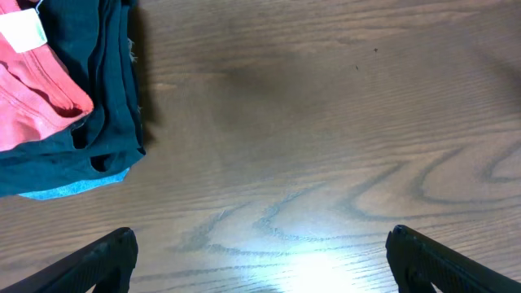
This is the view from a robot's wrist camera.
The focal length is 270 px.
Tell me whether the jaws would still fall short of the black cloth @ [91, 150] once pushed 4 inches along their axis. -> yes
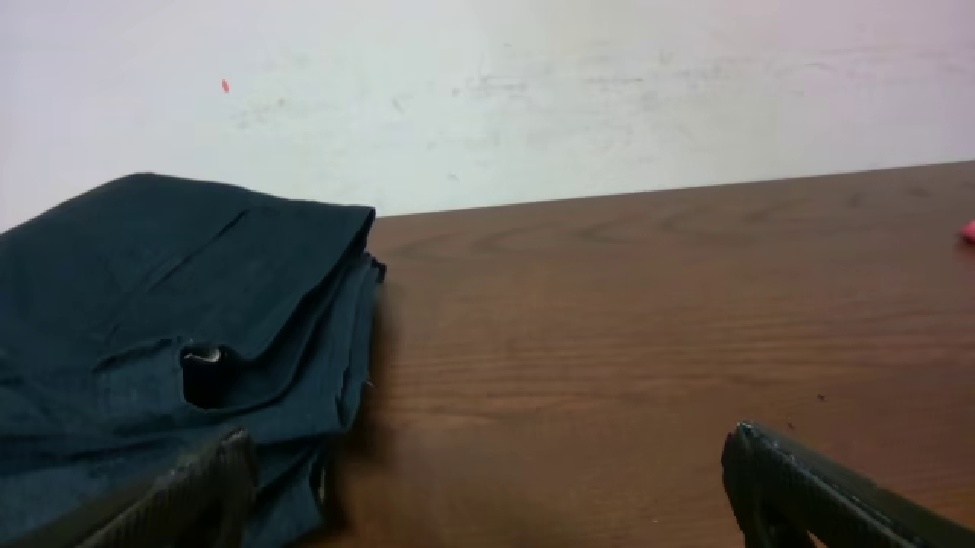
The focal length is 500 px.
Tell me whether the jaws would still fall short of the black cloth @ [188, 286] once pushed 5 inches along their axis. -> yes
